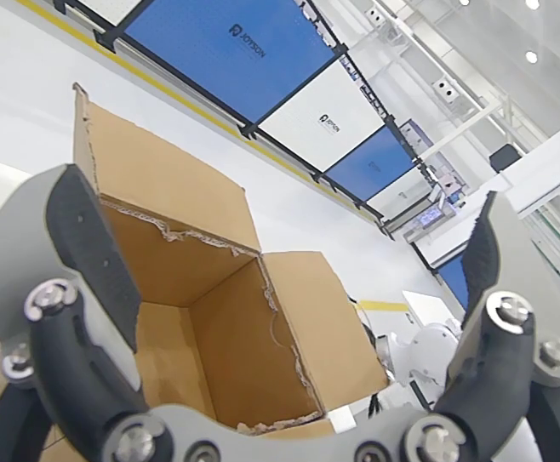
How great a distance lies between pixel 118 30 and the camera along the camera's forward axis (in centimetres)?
223.5

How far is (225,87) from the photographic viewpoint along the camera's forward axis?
290.9 centimetres

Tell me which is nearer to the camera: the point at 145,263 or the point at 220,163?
the point at 145,263

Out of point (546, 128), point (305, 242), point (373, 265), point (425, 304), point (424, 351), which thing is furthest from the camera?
point (546, 128)

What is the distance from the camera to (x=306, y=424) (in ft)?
1.583

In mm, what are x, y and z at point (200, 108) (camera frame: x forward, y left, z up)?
(2906, 582, 896)

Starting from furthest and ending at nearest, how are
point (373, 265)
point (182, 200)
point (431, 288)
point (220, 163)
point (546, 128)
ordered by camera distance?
point (546, 128), point (431, 288), point (373, 265), point (220, 163), point (182, 200)

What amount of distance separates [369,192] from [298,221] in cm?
221.3

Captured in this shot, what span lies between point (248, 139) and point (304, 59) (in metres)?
0.831

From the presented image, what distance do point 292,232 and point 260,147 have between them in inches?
38.02

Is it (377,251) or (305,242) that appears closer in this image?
(305,242)

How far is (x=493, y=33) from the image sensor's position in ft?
25.511

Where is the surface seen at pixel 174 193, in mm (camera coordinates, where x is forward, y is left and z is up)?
(500, 128, 46)

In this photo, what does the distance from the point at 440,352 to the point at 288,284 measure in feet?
0.809

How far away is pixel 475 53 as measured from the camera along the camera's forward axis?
794.6 centimetres

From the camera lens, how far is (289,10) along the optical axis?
257.6cm

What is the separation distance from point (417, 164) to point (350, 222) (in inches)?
47.61

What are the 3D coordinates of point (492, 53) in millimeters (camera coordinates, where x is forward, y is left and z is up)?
(7802, -4372, 3629)

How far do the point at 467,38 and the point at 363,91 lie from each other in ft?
20.226

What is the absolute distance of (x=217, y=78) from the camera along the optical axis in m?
2.815

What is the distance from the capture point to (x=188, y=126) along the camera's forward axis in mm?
2571

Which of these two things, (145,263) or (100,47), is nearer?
(145,263)

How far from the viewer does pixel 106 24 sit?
218.1 cm
